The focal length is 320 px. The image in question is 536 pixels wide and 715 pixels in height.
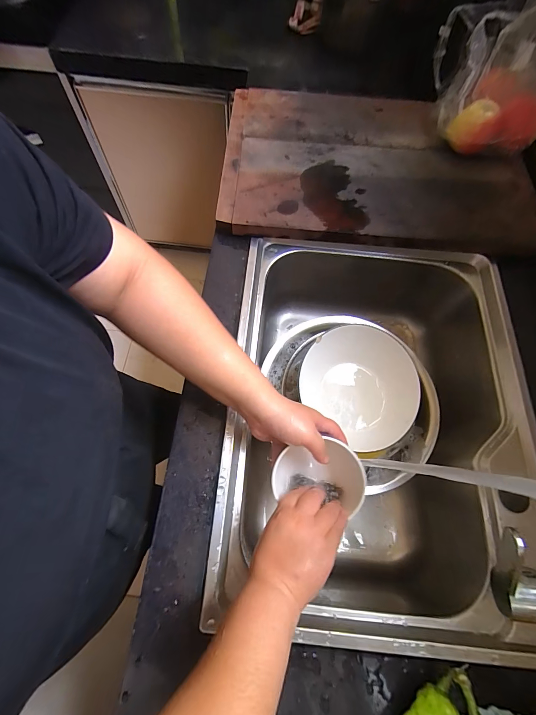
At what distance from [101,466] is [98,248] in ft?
0.58

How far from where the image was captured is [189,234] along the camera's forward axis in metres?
1.37

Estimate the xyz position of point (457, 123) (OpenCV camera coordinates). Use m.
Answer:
(0.347, -0.432, 0.598)

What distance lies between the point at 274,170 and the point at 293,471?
52.8 cm

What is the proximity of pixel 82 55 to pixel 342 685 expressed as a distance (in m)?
1.32

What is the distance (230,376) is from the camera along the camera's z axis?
34.2 centimetres

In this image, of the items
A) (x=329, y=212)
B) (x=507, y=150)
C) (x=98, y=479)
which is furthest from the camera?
(x=507, y=150)

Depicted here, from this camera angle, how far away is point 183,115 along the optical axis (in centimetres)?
94.4

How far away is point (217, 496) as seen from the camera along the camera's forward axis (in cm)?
39.6

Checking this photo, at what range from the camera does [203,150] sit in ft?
3.42

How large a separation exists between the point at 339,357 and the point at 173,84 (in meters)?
0.86

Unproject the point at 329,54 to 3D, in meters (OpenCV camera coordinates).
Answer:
(0.148, -0.735, 0.771)

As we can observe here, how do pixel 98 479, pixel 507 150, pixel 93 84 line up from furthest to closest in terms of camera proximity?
pixel 93 84 → pixel 507 150 → pixel 98 479

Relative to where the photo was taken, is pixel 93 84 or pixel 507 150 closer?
pixel 507 150

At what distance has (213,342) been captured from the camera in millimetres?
342

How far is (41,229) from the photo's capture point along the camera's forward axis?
0.699ft

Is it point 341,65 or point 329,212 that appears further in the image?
point 341,65

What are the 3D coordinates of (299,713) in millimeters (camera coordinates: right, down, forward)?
(31, 364, 334)

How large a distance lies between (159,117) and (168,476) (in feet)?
3.58

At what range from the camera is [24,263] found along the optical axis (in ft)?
0.66

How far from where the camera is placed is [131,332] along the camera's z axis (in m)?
0.34

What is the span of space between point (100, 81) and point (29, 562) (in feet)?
3.73

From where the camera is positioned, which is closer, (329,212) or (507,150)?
(329,212)
